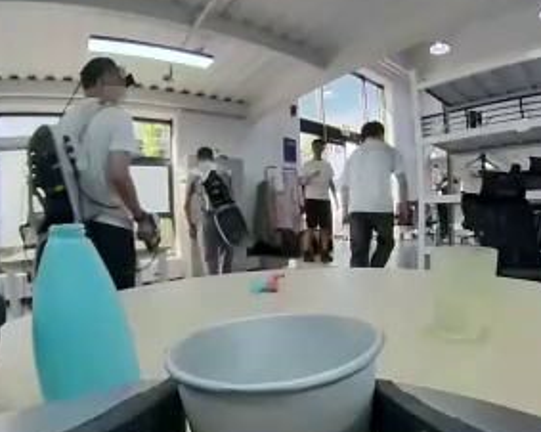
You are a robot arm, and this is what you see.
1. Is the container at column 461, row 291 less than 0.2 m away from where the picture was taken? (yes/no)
no
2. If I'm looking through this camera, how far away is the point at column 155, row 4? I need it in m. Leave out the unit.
2.19
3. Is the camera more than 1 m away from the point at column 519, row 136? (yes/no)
yes
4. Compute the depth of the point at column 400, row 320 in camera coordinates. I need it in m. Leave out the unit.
0.35
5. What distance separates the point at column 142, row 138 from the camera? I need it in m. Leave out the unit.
4.29
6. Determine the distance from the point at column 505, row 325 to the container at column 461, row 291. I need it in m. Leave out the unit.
0.09
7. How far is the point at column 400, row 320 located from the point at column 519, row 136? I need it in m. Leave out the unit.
2.03
